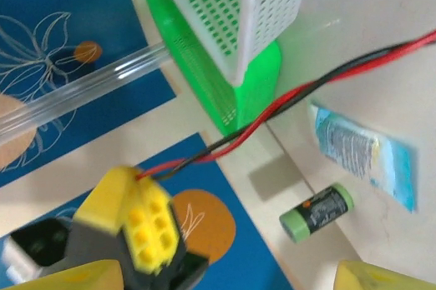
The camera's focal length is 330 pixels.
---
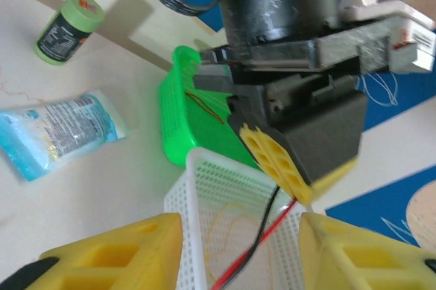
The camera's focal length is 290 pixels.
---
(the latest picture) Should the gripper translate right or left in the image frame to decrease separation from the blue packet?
left
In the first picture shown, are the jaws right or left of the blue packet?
left
